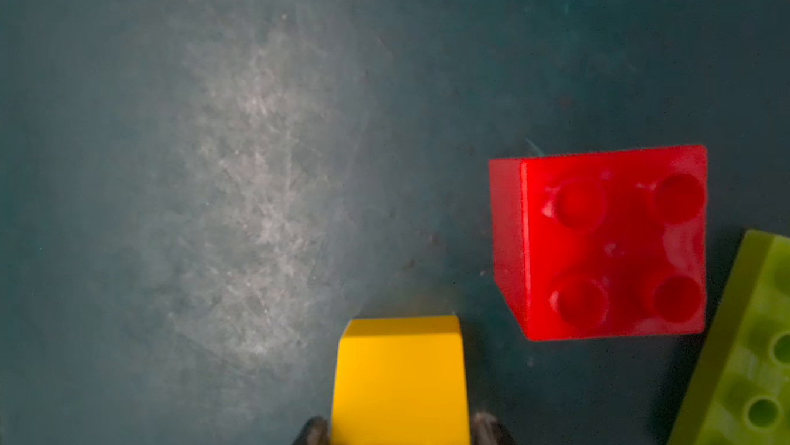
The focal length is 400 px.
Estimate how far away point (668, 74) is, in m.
0.105
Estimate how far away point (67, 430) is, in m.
0.126
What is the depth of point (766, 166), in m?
0.106
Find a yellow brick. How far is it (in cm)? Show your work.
Location: (400, 403)
Edge pixels: (332, 419), (468, 415)
Span in pixels = √((468 − 332)² + (419 − 415)²) = 136 px
Physical span ≈ 2.9 cm
Depth = focal length × physical span ÷ span in pixels = 400 × 2.9 ÷ 136 = 8.5 cm
